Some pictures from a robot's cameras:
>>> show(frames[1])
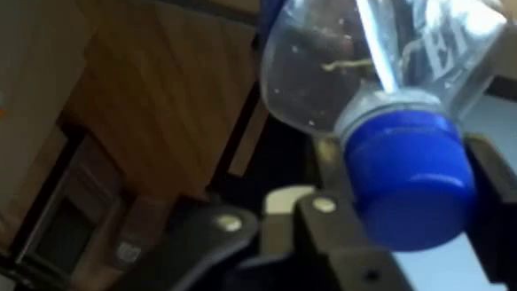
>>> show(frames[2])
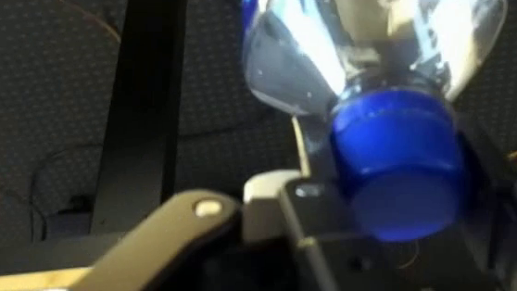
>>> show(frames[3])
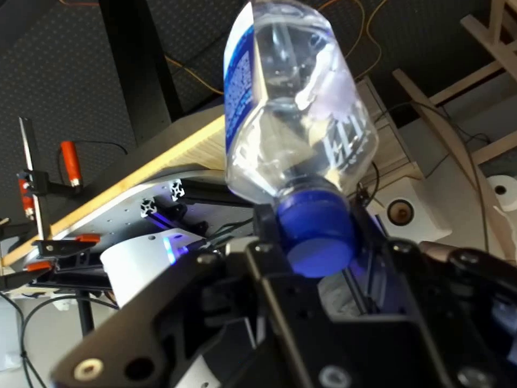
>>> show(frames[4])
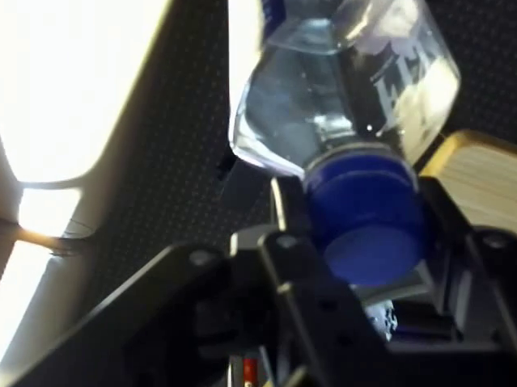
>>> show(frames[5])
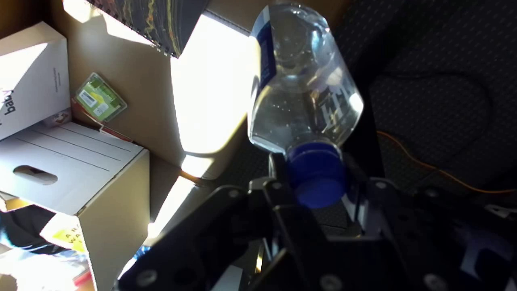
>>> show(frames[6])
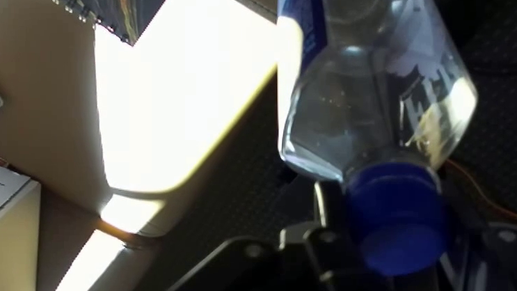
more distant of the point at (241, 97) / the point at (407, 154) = The point at (241, 97).
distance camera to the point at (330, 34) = 0.19 metres.
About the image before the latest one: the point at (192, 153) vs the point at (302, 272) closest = The point at (302, 272).
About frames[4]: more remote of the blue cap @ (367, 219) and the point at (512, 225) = The point at (512, 225).
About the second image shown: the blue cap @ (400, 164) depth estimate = 0.15 metres.
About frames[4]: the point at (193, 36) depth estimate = 1.14 metres.
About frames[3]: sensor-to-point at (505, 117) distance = 1.91 metres.
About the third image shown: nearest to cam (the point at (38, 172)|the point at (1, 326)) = The point at (38, 172).
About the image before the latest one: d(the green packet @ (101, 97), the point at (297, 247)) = 0.71 metres.
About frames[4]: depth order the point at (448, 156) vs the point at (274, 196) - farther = The point at (448, 156).
